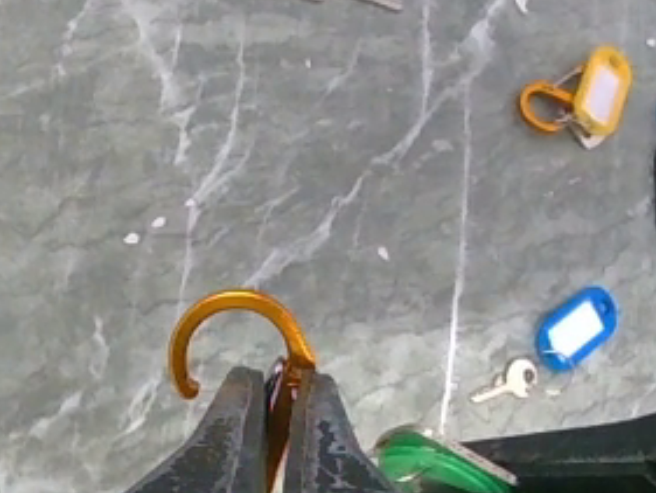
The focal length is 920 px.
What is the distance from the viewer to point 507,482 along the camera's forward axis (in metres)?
0.138

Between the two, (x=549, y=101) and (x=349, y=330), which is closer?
(x=349, y=330)

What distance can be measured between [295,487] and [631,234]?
33.2 cm

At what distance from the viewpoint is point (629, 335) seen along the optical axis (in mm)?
383

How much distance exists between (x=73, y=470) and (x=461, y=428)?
14.1 centimetres

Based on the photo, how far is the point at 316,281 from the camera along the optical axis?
0.322 metres

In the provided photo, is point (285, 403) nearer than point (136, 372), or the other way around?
point (285, 403)

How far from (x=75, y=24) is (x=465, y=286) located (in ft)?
0.553

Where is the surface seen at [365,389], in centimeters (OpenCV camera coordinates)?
(1.3, 5.0, 32.0)

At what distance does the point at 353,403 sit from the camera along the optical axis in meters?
0.316

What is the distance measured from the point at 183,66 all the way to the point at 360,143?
71mm

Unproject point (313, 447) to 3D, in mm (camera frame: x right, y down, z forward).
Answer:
(-2, 23, 106)

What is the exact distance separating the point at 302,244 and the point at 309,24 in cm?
8.6

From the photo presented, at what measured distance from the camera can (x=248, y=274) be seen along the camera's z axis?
310 millimetres

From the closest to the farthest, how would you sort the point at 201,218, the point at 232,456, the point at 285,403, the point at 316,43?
the point at 232,456 < the point at 285,403 < the point at 201,218 < the point at 316,43

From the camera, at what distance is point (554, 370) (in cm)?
35.8

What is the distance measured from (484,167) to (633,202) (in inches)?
3.16

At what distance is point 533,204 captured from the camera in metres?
0.376

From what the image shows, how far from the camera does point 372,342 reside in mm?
326

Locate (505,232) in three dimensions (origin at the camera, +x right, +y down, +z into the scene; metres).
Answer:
(0.071, -0.005, 0.366)

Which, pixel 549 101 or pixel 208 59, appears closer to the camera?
pixel 208 59

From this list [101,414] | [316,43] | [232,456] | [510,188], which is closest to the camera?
[232,456]

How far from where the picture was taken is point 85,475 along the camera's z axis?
27.0 centimetres
